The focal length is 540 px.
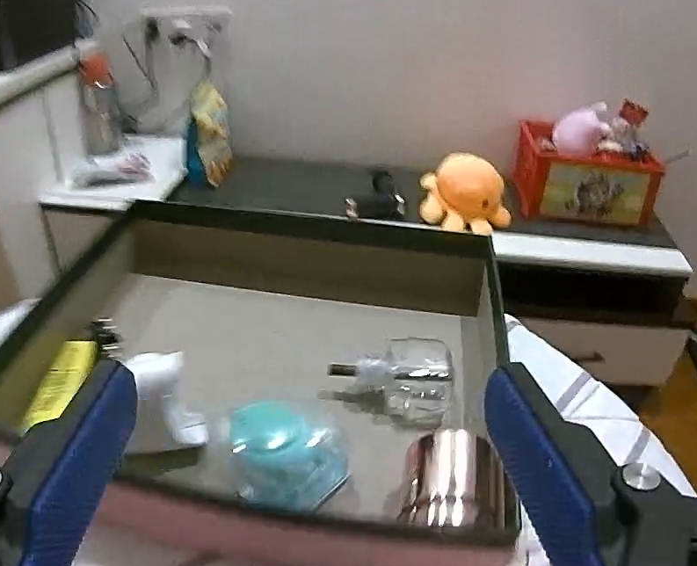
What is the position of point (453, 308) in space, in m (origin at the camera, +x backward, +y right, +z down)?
(-0.391, 0.077, 0.019)

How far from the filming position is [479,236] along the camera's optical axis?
37.6cm

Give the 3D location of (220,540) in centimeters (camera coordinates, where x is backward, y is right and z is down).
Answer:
(-22.2, -5.5, 11.8)

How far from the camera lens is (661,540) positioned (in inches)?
2.54

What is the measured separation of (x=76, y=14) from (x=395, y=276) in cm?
122.7

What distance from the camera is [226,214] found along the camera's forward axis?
0.394m

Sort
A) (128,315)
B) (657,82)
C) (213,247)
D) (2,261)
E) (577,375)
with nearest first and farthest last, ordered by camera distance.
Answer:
(577,375) → (128,315) → (213,247) → (2,261) → (657,82)

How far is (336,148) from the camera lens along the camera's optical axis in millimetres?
1341

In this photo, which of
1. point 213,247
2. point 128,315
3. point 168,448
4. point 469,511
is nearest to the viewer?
point 469,511

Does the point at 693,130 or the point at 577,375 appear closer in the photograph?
the point at 577,375

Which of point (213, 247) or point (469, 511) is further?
point (213, 247)

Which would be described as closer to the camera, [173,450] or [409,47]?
[173,450]

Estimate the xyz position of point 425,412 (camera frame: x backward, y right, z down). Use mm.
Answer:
(-314, 46, 77)

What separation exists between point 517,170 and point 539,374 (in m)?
1.038

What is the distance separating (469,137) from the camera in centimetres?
128.8

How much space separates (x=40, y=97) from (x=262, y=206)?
568 mm

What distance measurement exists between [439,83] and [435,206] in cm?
34.0

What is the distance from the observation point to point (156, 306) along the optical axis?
0.381 meters

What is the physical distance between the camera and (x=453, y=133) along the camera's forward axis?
1284 millimetres

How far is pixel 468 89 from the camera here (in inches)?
48.04

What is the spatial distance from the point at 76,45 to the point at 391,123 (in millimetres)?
824

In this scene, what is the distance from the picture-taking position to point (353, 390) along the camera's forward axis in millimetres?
326

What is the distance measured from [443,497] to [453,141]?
118.3cm
